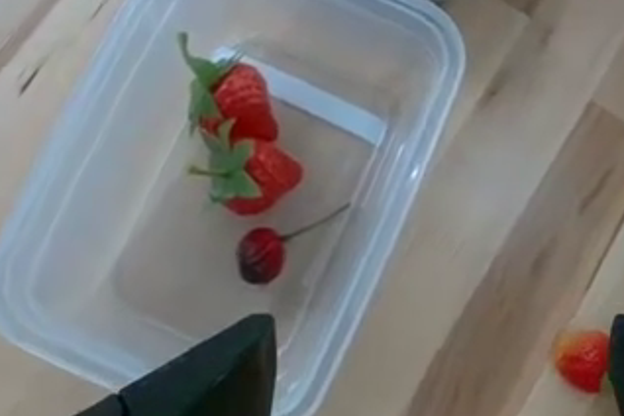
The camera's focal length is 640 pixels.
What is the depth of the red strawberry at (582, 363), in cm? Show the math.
Actual span ≈ 2.5 cm
Opposite edges: (582, 332), (582, 389)
Span in pixels = 389 - 332 = 57 px
Depth = focal length × actual span / span in pixels = 640 × 2.5 / 57 = 28.1 cm
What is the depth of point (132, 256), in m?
0.27
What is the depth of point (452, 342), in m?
0.28
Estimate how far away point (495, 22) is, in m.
0.30
